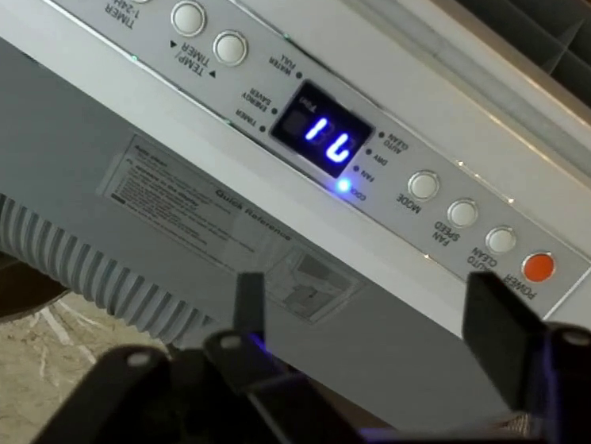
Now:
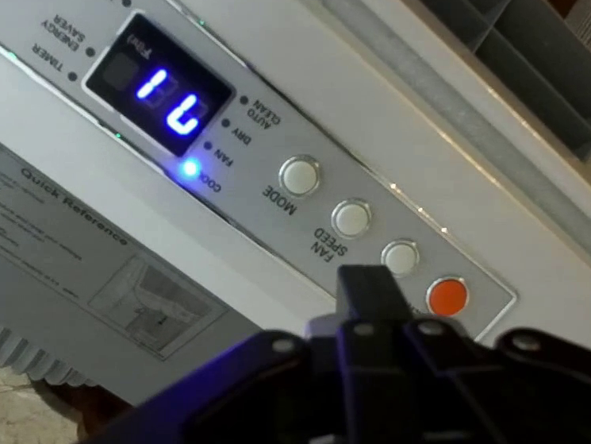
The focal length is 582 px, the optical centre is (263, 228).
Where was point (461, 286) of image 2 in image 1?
[549, 259]
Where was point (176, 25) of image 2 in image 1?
[333, 87]
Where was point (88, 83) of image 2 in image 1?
[273, 132]
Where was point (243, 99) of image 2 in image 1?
[381, 134]
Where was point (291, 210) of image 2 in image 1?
[417, 210]
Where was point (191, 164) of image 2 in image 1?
[344, 182]
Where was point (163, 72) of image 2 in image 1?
[324, 120]
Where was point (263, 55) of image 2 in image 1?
[395, 101]
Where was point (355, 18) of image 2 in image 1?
[460, 66]
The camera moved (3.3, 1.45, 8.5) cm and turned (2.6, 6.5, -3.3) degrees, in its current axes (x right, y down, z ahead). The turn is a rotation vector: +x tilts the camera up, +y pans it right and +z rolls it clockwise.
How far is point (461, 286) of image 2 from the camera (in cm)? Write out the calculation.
Same point in image 1: (549, 259)
Lens distortion: small
Without the rotation = (549, 259) rotated by (-2.6, -6.5, 3.3) degrees = (469, 297)
Parallax in y = 297 - 286 = 11 px
Pixels from centre = 297 - 228 = 69 px
Depth = (focal length * move down - pixels from centre * move ahead) / parallax = (582 * 1.45 - 69 * 8.5) / 11 = (843.9 - 586.5) / 11 = 257.4 / 11 = 23.4 cm
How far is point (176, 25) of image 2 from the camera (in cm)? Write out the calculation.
Same point in image 1: (333, 87)
Lens distortion: small
Without the rotation = (333, 87) rotated by (-2.6, -6.5, 3.3) degrees = (273, 118)
Parallax in x = 273 - 176 = 97 px
Pixels from centre = 273 - 263 = 10 px
Depth = (focal length * move right - pixels from centre * move ahead) / parallax = (582 * 3.3 - 10 * 8.5) / 97 = (1920.6 - 85) / 97 = 1835.6 / 97 = 18.9 cm
